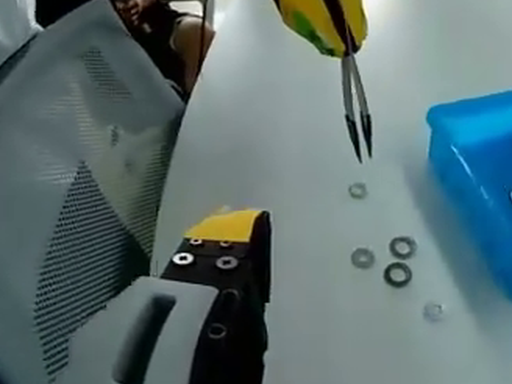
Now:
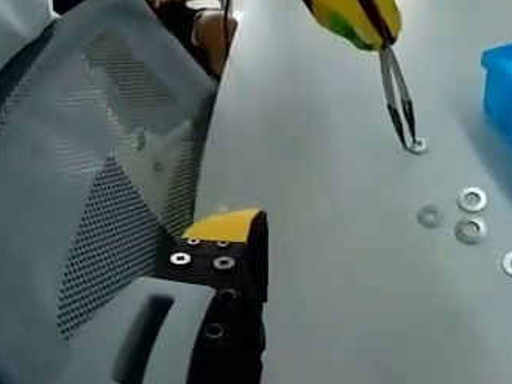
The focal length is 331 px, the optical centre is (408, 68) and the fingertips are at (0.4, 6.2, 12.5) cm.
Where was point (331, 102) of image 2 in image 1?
[289, 130]
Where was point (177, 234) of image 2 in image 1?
[143, 244]
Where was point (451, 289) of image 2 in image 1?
[375, 326]
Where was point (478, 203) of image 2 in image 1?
[408, 250]
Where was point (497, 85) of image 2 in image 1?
[440, 139]
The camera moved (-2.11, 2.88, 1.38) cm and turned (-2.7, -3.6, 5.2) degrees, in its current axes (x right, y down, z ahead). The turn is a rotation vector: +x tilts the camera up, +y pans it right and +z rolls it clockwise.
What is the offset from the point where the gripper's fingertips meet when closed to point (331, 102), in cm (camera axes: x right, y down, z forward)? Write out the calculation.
Same point in image 1: (289, 130)
Lens distortion: too large to triangulate
Depth by eye ≈ 29.1 cm
Right of the camera ≈ -6.9 cm
Down from the camera ≈ 3.1 cm
From the fingertips = (right, down, depth) − fingertips = (-6.9, 3.1, 29.1) − (0.4, 6.2, 12.5) = (-7.3, -3.1, 16.6) cm
Is that point where the fingertips would close? no
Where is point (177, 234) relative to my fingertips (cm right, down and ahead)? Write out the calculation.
Same point in image 1: (143, 244)
Lens distortion: too large to triangulate
Depth by eye ≈ 17.9 cm
Right of the camera ≈ -17.4 cm
Down from the camera ≈ 12.5 cm
From the fingertips = (right, down, depth) − fingertips = (-17.4, 12.5, 17.9) − (0.4, 6.2, 12.5) = (-17.8, 6.3, 5.4) cm
Is that point where the fingertips would close? no
